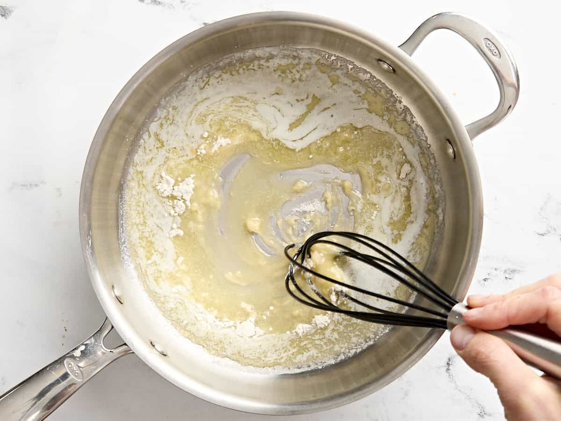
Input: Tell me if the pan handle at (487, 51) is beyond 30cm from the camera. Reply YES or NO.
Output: YES
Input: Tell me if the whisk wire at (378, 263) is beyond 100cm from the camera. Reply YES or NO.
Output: NO
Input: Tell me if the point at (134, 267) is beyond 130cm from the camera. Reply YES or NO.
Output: NO
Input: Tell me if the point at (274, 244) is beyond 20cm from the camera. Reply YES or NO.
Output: YES
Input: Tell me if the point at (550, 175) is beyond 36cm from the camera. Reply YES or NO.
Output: YES
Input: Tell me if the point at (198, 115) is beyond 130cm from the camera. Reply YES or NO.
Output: NO
